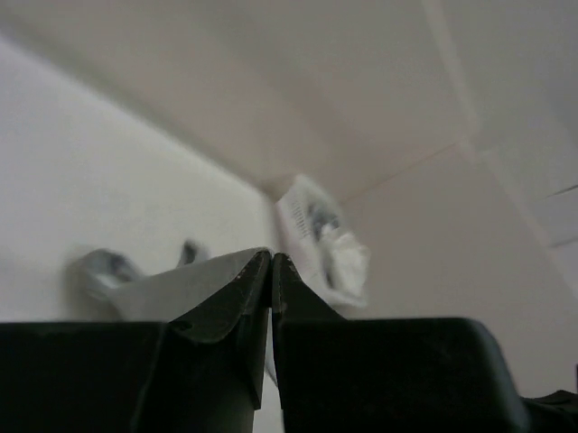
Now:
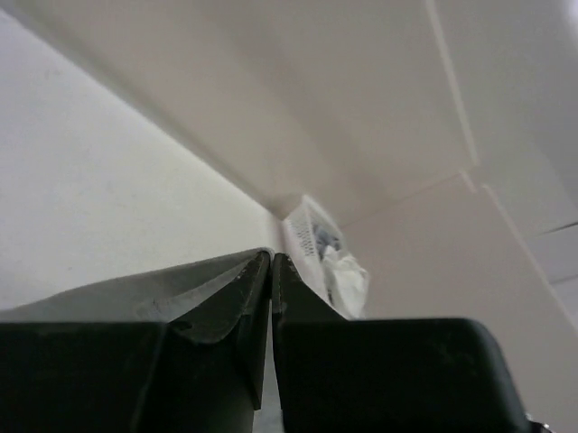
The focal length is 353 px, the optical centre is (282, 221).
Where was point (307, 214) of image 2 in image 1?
[302, 195]
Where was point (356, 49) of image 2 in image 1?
[337, 18]
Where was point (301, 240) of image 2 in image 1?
[296, 222]
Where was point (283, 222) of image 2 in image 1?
[277, 204]
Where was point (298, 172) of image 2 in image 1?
[289, 152]
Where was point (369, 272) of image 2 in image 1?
[370, 248]
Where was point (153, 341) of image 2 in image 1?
on the gripper
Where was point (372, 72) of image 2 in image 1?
[357, 42]
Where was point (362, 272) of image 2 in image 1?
[362, 250]
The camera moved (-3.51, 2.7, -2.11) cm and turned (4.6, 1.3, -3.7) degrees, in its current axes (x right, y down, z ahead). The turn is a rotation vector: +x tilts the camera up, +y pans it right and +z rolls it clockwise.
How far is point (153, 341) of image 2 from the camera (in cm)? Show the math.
Same point in image 1: it moves with the camera, so can't triangulate
Estimated depth ≈ 3.2 cm
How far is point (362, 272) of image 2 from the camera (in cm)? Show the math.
Same point in image 1: (362, 250)
Lens distortion: small
Without the rotation = (362, 250) rotated by (-4.6, -1.3, 3.7) degrees = (351, 283)
Shift in x = 351 − 362 = -11 px
Pixels from centre = 351 − 282 = 69 px
Depth = (focal length × move right − pixels from centre × move ahead) ÷ shift = (353 × (-3.51) − 69 × (-2.11)) ÷ (-11) = (-1239.03 − (-145.59)) ÷ (-11) = -1093.44 ÷ (-11) = 99.4 cm
